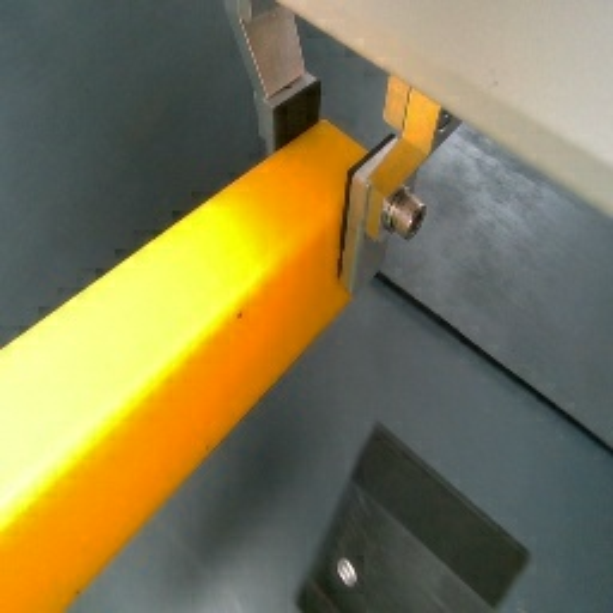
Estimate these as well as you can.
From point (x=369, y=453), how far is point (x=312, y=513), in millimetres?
roughly 56mm
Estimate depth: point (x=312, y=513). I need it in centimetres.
roughly 28cm
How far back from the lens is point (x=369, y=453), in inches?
roughly 11in
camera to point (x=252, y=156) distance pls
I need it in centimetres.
roughly 41cm
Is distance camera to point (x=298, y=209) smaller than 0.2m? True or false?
true
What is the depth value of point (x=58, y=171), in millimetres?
roughly 286mm
